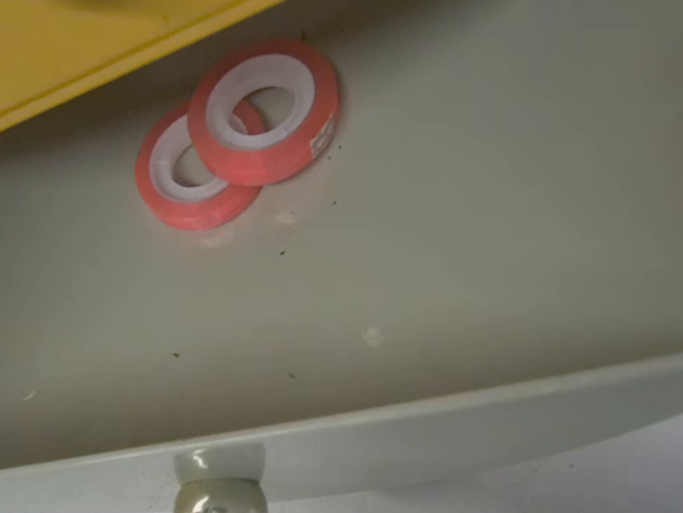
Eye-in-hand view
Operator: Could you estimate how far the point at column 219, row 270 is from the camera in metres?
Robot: 0.179 metres
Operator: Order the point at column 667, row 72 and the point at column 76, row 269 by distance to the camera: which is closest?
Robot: the point at column 667, row 72
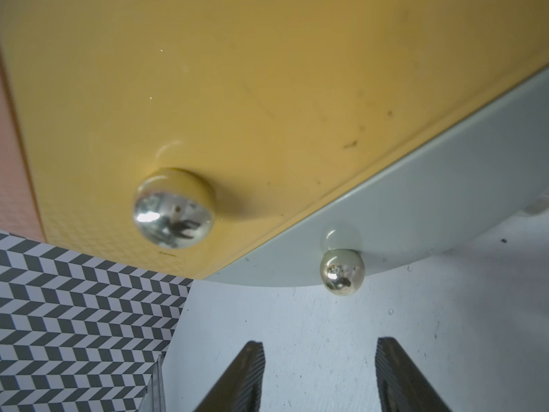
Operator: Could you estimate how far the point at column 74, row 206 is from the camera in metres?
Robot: 0.083 metres
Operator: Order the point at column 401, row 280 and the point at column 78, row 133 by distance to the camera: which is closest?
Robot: the point at column 78, row 133
